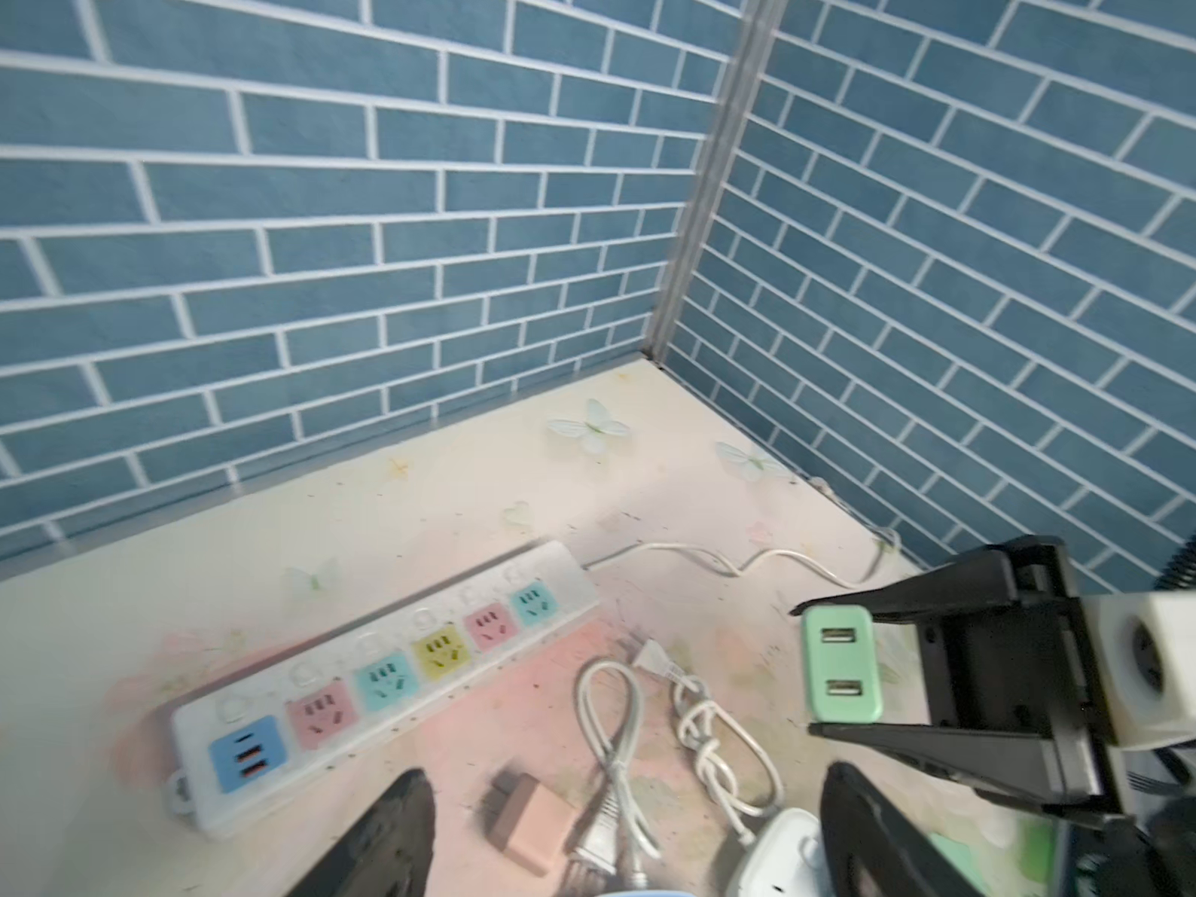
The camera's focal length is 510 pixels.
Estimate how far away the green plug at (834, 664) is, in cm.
19.4
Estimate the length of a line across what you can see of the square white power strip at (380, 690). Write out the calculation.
True size ≈ 8.1 cm
Opposite edges: (346, 632), (403, 729)
Size in pixels = √((403 - 346)² + (729 - 632)²) = 113 px
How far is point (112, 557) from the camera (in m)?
0.397
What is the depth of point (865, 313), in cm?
67.1
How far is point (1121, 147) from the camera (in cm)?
48.0
